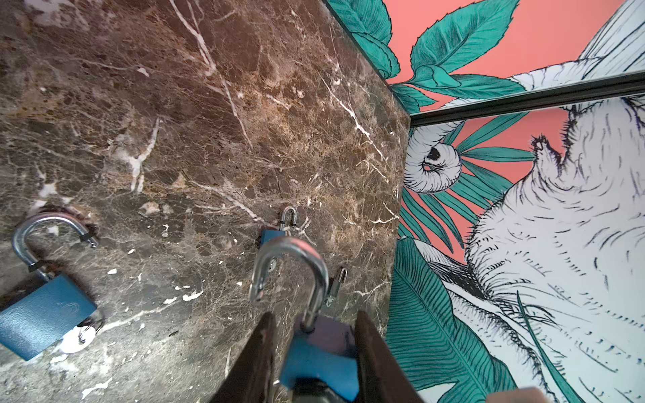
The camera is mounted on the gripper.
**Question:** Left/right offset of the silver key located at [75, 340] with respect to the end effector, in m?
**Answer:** Probably 0.200 m to the left.

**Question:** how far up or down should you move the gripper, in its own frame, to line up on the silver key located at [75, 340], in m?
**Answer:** It's 0.100 m down.

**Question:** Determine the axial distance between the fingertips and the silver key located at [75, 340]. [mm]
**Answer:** It's 59 mm.

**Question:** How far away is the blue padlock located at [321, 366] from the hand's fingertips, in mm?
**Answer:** Around 17 mm, I'd say.

